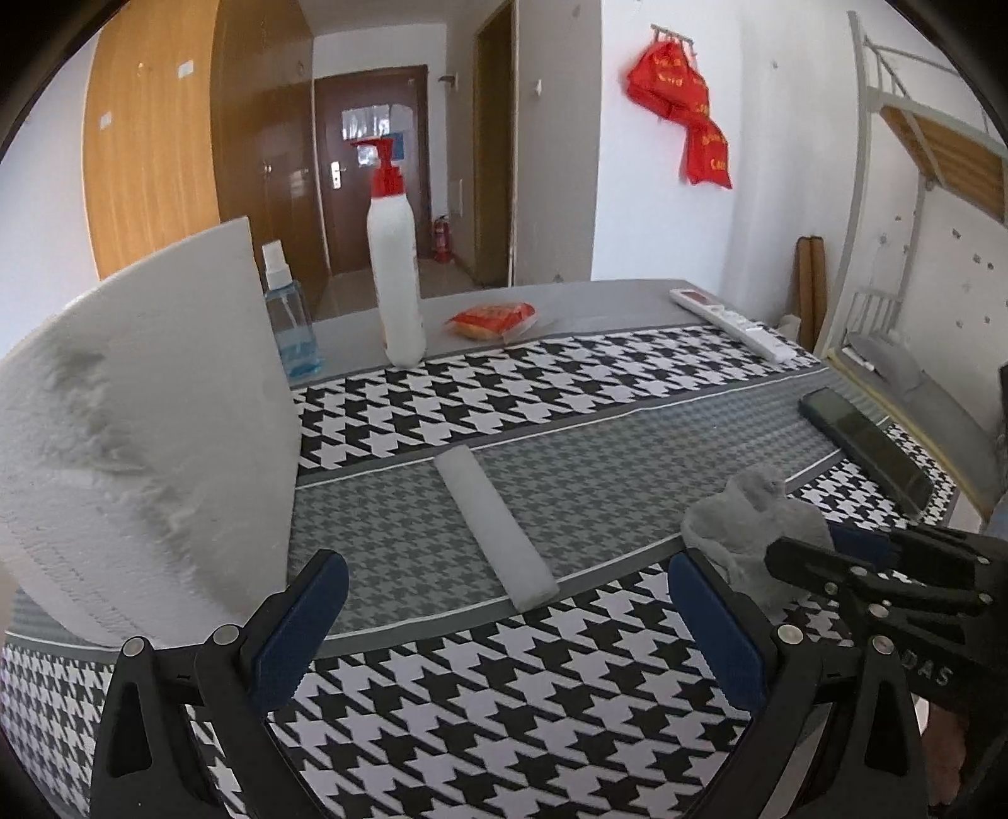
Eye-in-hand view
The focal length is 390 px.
With axes x right, y down, z forward, give the vector in m that goes from the camera to the remote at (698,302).
(0.235, -0.166, 0.416)
